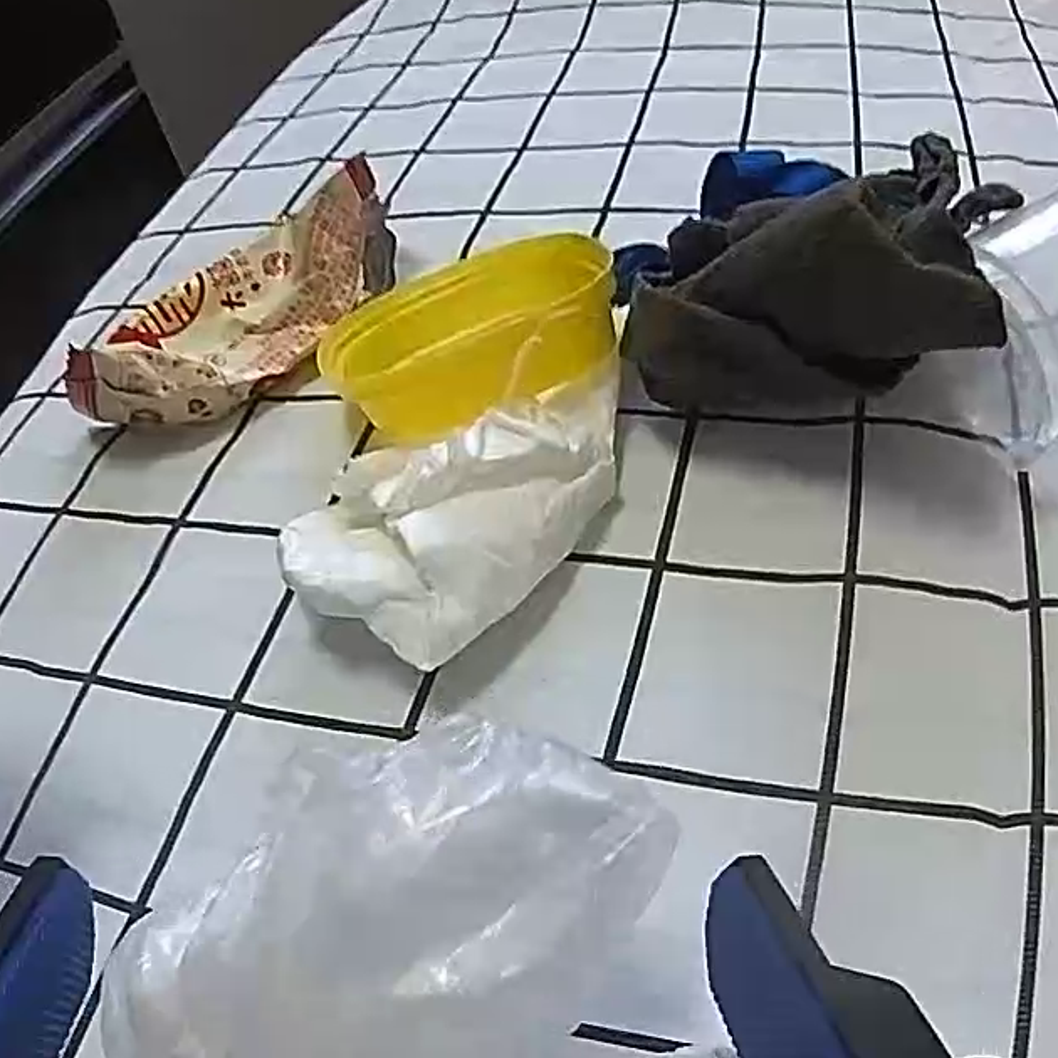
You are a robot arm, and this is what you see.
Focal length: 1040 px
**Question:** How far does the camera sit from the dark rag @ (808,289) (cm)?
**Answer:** 17.5 cm

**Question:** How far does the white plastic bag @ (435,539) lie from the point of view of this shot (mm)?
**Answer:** 187 mm

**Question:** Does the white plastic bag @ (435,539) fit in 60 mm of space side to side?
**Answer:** Yes

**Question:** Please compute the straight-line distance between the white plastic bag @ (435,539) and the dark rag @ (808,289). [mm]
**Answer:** 85 mm

